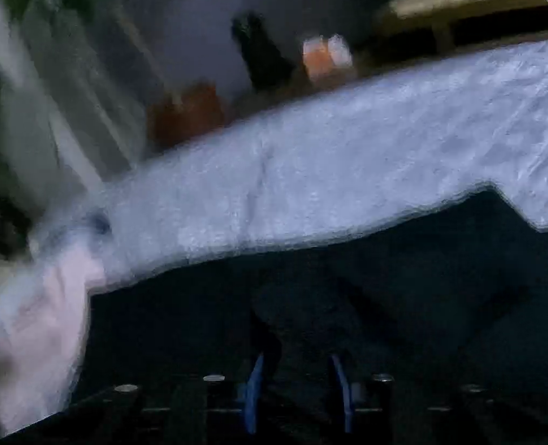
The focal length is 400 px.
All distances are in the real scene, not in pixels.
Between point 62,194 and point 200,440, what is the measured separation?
4.831ft

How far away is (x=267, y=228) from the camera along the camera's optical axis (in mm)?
373

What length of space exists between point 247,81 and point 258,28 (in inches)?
13.09

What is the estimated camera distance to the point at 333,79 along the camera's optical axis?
1047 millimetres

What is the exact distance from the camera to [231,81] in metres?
1.449

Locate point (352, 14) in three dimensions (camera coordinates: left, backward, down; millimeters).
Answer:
(-251, -1235, -723)

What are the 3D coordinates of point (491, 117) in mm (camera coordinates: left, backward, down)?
(-215, -354, -112)

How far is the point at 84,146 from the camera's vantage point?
50.25 inches

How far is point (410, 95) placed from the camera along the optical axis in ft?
1.502

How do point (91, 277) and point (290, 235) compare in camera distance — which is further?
point (91, 277)

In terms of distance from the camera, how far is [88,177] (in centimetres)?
128.3

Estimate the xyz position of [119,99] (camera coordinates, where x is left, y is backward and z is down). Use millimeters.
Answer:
(512, -1230, -416)

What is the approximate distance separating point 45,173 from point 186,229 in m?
1.113

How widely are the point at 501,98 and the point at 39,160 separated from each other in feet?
4.523

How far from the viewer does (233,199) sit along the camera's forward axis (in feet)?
1.469

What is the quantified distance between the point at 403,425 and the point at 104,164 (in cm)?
140.7

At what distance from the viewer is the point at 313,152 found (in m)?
0.445

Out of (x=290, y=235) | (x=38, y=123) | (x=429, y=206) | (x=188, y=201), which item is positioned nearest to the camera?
(x=429, y=206)

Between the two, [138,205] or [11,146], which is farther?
[11,146]

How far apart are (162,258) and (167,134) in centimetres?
78.6

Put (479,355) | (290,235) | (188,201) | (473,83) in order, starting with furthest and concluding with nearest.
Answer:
(188,201) > (473,83) > (290,235) > (479,355)

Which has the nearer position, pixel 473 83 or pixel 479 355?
pixel 479 355

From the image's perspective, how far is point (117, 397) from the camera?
0.081m
